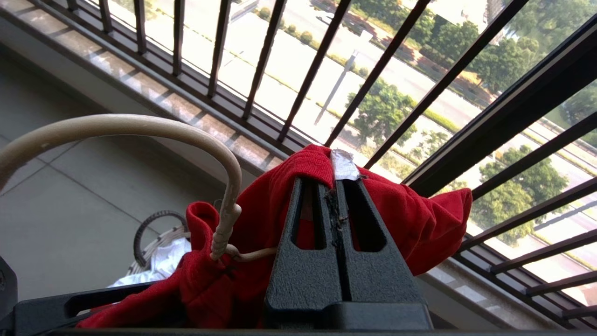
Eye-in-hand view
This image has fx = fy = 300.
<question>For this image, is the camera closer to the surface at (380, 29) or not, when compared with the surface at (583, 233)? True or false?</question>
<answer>True</answer>
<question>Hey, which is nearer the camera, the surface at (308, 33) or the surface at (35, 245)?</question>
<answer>The surface at (308, 33)</answer>
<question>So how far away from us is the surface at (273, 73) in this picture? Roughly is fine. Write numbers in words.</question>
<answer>Eighty-four centimetres</answer>
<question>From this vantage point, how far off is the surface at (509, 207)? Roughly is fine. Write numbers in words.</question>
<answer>Eighty-two centimetres</answer>
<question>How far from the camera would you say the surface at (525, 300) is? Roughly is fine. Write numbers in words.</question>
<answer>Ninety-two centimetres</answer>
